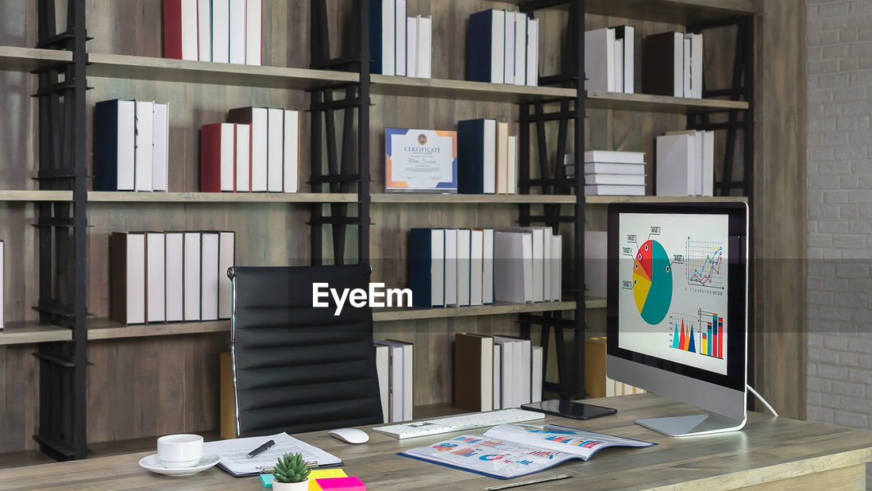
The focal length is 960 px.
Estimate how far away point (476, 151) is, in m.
3.803
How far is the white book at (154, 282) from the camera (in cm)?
308.2
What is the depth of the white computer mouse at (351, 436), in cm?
211.1
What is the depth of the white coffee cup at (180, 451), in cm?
181.0
